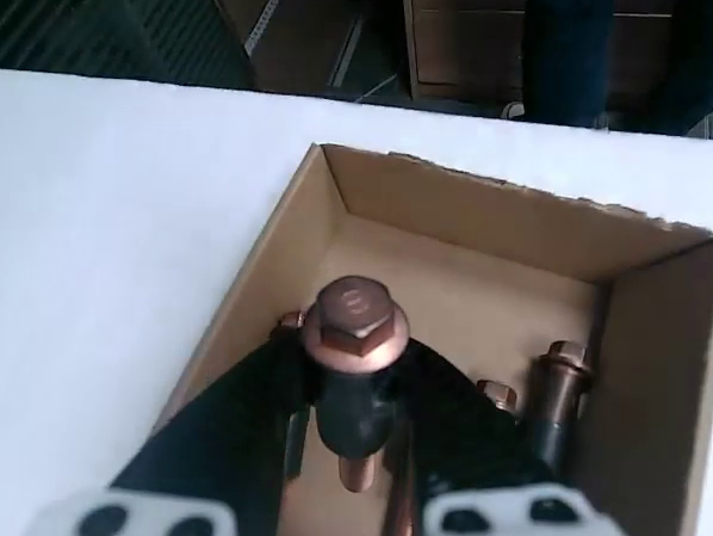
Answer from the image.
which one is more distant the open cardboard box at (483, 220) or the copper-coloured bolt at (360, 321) open cardboard box
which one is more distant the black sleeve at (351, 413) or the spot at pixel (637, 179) spot at pixel (637, 179)
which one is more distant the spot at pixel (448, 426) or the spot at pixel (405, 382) spot at pixel (405, 382)
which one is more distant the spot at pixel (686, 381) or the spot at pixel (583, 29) spot at pixel (583, 29)
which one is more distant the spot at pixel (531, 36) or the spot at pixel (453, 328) spot at pixel (531, 36)
